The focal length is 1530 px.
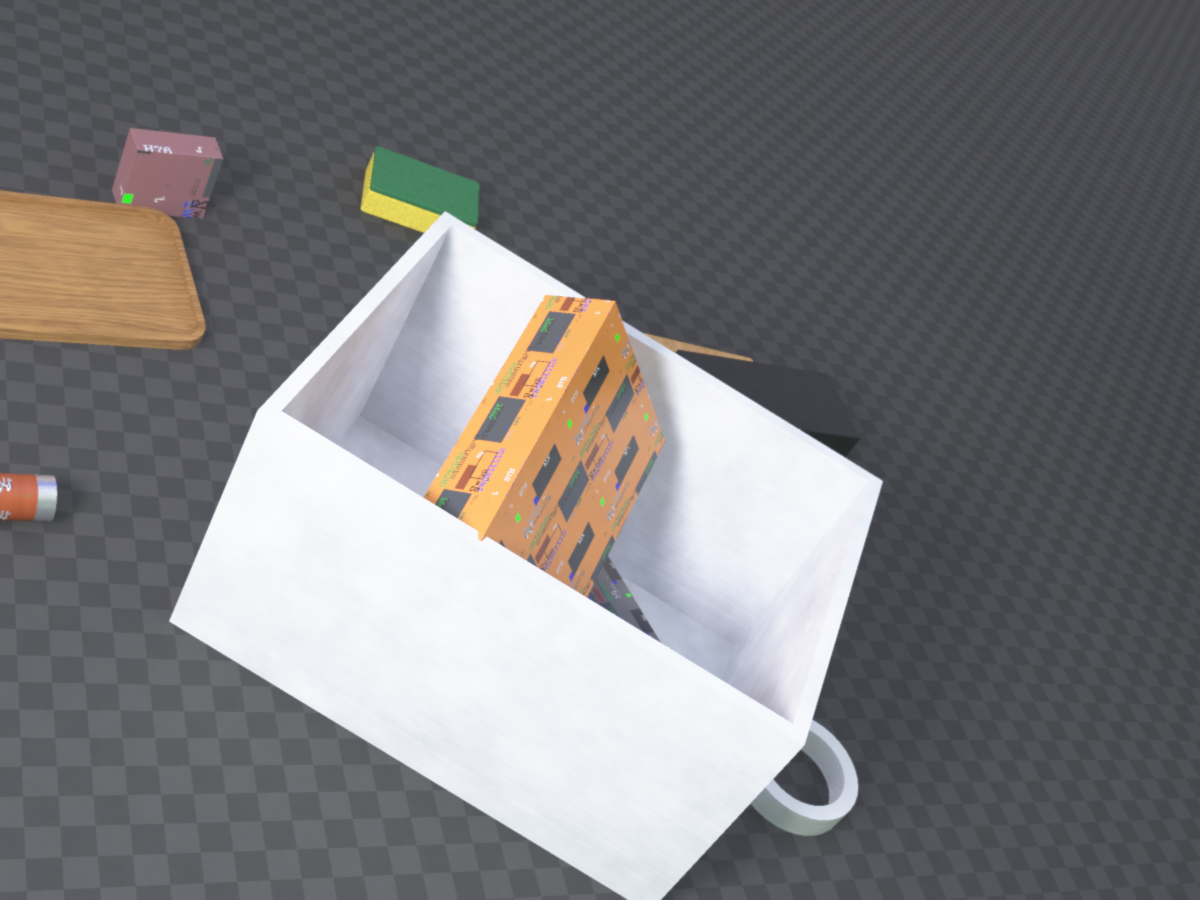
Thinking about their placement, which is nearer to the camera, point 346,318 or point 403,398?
point 346,318

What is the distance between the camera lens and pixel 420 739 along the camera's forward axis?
1.072 metres

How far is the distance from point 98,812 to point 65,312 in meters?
0.456

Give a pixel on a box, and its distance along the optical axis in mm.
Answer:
(556,443), 1027 mm

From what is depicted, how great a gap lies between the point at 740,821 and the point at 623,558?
0.803 feet

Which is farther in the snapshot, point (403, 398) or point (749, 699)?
point (403, 398)

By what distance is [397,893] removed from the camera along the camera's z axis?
1.018 metres

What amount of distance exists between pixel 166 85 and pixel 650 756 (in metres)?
0.892

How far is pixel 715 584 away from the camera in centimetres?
129.1

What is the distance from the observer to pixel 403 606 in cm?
100.5

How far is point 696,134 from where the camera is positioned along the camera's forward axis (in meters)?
1.940

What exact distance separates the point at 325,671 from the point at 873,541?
648 millimetres

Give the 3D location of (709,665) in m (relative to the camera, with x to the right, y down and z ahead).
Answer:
(0.092, 0.182, 1.291)

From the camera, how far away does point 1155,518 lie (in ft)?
5.856

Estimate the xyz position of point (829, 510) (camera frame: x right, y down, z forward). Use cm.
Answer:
(18.2, 4.8, 121.4)

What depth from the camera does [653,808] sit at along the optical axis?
3.397 feet

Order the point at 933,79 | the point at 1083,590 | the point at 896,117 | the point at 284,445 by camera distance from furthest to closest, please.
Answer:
1. the point at 933,79
2. the point at 896,117
3. the point at 1083,590
4. the point at 284,445

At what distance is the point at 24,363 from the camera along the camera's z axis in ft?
3.913
